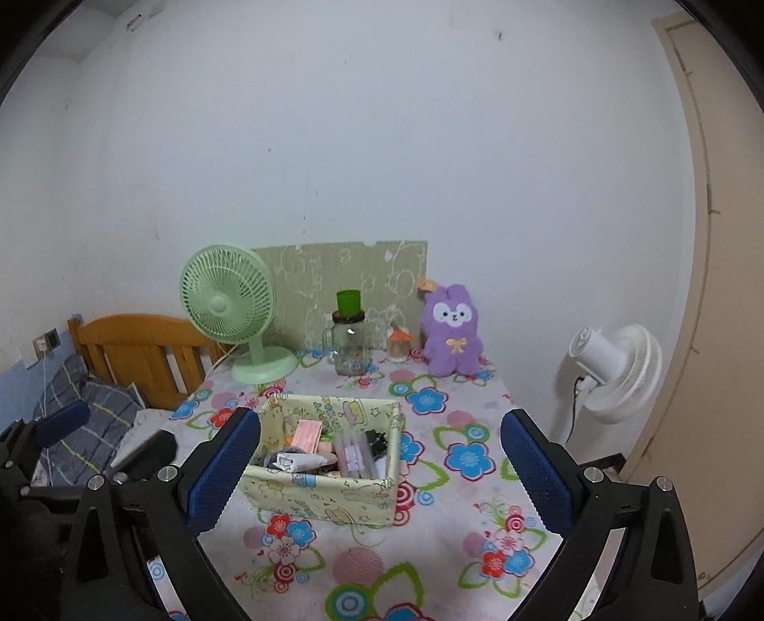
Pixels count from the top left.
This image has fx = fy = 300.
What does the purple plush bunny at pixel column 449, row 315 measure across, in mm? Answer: 123 mm.
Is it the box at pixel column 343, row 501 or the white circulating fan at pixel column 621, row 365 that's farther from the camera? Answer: The white circulating fan.
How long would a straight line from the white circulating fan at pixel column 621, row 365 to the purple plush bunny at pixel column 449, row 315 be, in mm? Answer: 496 mm.
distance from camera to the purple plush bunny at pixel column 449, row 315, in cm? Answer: 65.6 cm.
